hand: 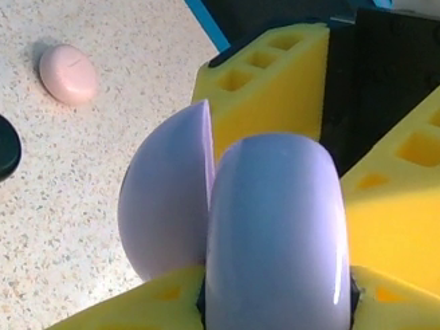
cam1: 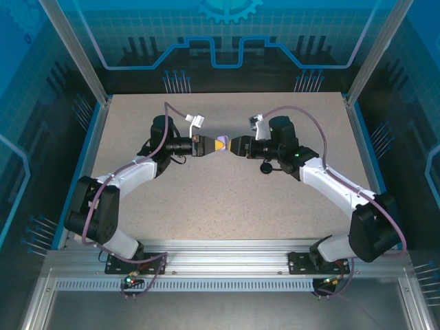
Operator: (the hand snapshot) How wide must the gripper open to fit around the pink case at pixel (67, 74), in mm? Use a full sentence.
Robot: The real width of the pink case at pixel (67, 74) is roughly 50 mm.
